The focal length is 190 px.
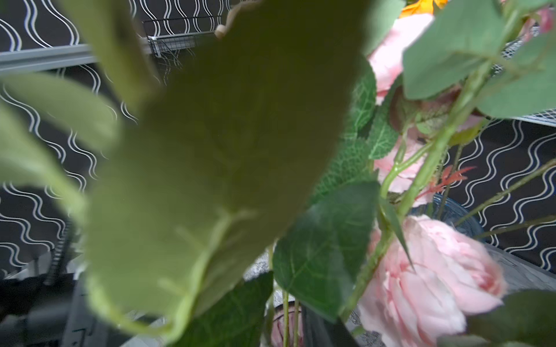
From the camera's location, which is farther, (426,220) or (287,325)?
(426,220)

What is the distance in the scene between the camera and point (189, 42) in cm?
53.4

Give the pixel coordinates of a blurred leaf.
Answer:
(210, 150)

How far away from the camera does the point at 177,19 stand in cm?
51.0

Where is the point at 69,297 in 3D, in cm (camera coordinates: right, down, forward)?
(-19.4, 11.5, 18.7)

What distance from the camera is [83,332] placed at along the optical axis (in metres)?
0.174

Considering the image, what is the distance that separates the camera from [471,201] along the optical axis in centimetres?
48.0

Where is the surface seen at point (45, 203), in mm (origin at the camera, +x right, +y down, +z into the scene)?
(-521, 72, 451)

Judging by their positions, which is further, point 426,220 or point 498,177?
point 498,177

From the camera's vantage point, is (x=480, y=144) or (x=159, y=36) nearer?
(x=480, y=144)

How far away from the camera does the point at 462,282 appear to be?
89mm

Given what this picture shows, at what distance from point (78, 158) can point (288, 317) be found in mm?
611

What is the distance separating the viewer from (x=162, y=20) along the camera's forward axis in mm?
487

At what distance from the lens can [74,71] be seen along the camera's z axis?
40.7cm

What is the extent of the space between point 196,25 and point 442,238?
2.227 ft

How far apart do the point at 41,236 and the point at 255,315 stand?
680mm

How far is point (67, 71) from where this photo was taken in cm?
40.0

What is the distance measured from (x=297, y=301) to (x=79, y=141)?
0.610 metres
